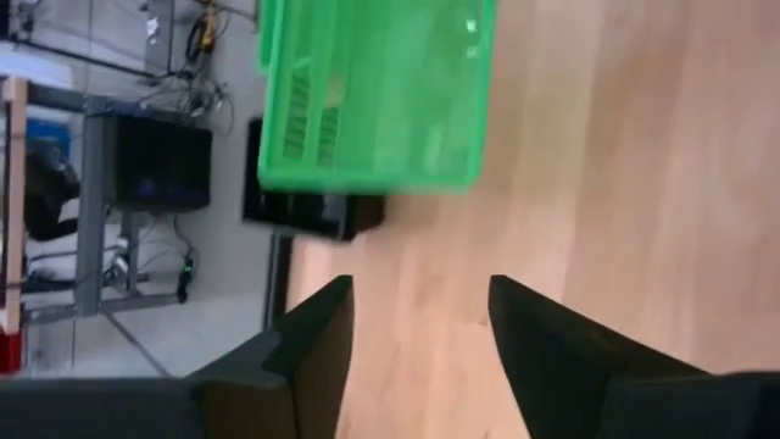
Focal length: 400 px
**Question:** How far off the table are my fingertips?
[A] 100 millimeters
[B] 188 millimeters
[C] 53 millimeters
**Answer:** [B]

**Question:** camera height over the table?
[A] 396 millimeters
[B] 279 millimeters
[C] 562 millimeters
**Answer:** [B]

